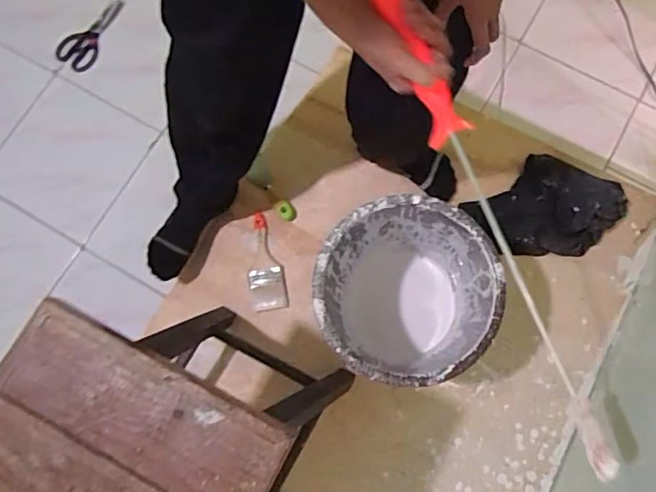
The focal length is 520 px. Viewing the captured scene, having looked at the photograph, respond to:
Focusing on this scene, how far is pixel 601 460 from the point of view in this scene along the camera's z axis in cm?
60.1

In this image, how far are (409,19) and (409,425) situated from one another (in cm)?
80.2

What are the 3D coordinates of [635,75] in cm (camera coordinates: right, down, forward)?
(71.3, -39.5, 111.6)

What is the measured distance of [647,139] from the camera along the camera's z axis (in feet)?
3.57

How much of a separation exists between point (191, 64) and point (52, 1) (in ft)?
2.69

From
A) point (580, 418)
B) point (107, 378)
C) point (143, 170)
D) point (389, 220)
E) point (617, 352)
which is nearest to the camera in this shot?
point (107, 378)

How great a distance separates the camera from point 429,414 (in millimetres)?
1034

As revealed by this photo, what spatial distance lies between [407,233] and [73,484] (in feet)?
2.04

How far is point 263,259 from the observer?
1.11 meters

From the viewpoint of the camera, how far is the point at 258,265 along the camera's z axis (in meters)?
1.11

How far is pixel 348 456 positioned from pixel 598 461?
526 mm

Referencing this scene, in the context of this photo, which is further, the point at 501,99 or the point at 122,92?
the point at 122,92

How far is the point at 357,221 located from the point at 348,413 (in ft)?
1.47

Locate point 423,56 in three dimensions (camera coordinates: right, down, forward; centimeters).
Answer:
(9.3, -18.2, 48.5)

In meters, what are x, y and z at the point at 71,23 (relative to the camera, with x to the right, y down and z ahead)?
(-0.600, -0.531, 1.296)

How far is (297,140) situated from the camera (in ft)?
3.93

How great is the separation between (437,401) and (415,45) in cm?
76.7

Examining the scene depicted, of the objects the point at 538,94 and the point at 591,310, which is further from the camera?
the point at 538,94

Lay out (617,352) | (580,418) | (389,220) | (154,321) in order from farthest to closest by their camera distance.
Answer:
1. (154,321)
2. (617,352)
3. (389,220)
4. (580,418)

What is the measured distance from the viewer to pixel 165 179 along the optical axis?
1259 mm

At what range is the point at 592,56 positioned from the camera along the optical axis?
1142 millimetres

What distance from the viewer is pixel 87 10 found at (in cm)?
129.0

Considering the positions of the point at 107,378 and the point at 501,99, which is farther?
the point at 501,99
